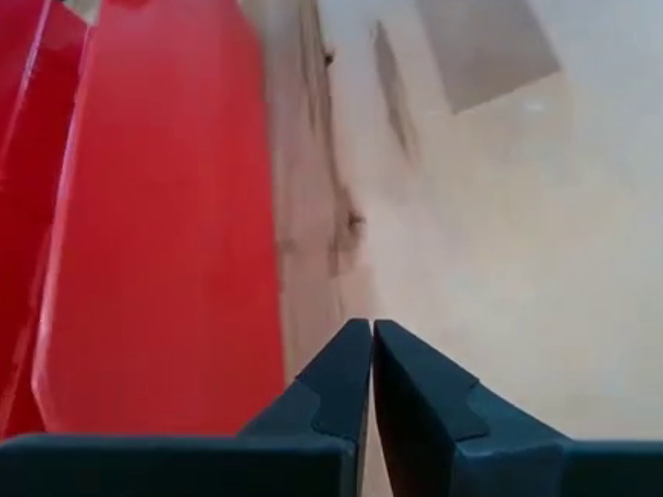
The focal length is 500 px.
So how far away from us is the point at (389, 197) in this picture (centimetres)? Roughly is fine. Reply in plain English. About 20cm from the camera.
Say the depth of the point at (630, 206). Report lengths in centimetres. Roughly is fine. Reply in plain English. It's about 16cm away.
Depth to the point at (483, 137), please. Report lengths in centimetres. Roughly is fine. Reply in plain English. The point at (483, 137) sits about 20cm away.
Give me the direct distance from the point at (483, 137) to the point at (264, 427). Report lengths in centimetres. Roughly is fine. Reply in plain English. Approximately 16cm.
